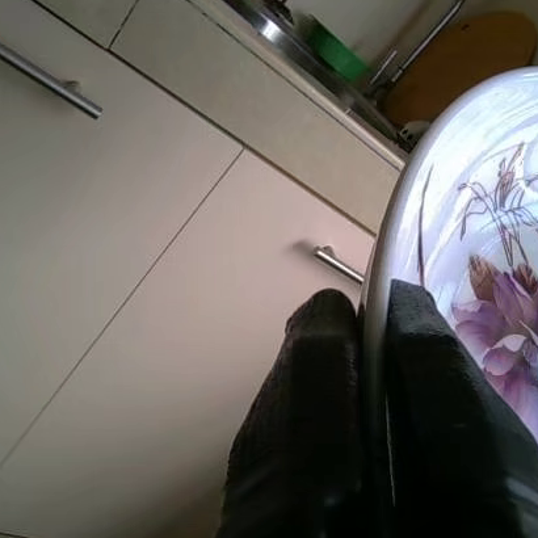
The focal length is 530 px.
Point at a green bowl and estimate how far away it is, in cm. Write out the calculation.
Position in the image: (332, 51)
Edges: (310, 31), (359, 75)
Apparent size = sqrt((359 - 310)^2 + (75 - 31)^2) = 66 px
Real size ≈ 11.4 cm
Distance = focal length * real size / apparent size = 530 * 11.4 / 66 = 91.5 cm
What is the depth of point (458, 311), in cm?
12.8
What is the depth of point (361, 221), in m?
0.574
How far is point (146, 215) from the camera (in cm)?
52.3
